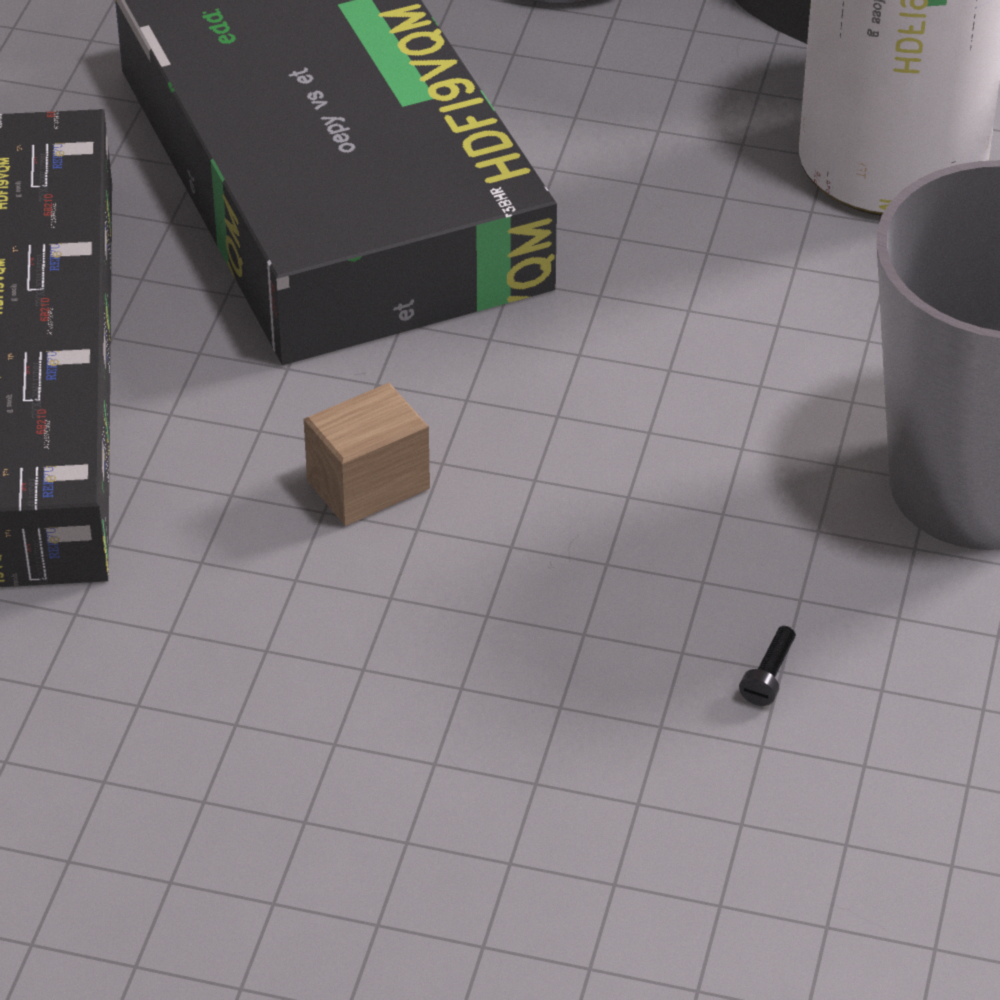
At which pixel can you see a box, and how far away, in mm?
(340, 163), 1087 mm

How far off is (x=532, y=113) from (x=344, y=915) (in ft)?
1.192

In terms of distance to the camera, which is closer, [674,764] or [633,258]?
[674,764]

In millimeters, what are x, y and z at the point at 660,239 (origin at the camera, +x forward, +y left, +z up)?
(1120, -55, 89)

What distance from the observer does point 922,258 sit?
3.291 ft

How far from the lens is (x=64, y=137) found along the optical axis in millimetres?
1105

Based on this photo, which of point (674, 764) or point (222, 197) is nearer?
point (674, 764)

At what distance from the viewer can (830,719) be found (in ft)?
3.170

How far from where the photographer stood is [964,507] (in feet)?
3.285

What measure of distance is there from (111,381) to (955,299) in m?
0.274

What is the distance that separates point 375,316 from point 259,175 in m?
0.061

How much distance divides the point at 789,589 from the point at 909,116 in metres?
0.185

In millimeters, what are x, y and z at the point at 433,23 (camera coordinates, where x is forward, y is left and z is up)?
(1142, 23, 166)

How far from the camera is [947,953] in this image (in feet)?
2.972

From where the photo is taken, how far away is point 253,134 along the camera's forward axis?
3.602 feet

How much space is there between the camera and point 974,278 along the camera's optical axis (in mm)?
1017

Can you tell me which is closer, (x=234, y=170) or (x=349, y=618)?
(x=349, y=618)

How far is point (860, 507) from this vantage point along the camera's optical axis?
1029 millimetres
